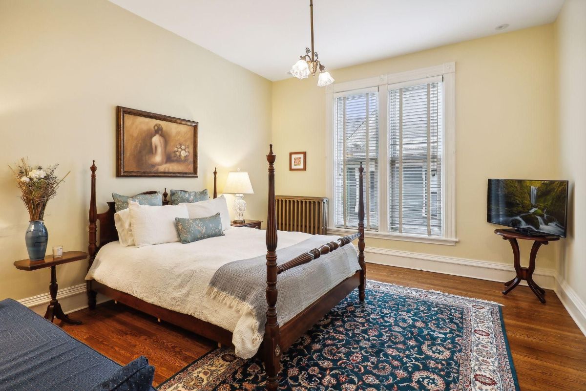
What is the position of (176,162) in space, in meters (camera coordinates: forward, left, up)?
(3.69, 1.43, 0.40)

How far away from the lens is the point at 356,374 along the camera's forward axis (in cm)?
191

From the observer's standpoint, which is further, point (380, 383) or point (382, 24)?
point (382, 24)

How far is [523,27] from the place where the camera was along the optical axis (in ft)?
11.4

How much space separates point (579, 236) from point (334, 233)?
2.89 metres

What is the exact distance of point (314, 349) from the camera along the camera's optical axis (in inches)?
85.9

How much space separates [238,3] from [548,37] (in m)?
3.46

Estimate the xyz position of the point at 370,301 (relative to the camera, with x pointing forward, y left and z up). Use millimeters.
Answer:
(3059, -795, -1084)

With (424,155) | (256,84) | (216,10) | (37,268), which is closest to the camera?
(37,268)

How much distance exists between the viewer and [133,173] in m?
3.23

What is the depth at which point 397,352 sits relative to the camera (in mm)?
2146

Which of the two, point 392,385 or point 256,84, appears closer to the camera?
point 392,385

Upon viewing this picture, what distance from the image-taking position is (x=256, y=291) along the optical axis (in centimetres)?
178

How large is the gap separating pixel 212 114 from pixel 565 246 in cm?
441

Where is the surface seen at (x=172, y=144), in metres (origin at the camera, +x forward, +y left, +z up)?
(3.63, 1.46, 0.61)

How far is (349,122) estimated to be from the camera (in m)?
4.70

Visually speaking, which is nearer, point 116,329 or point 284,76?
point 116,329

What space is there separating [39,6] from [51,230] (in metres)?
1.92

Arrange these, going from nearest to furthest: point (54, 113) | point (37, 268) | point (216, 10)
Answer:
point (37, 268) < point (54, 113) < point (216, 10)

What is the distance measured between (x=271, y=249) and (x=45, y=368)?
42.1 inches

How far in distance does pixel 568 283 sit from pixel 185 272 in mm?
3551

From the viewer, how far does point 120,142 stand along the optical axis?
310cm

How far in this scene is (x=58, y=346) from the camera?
4.20ft
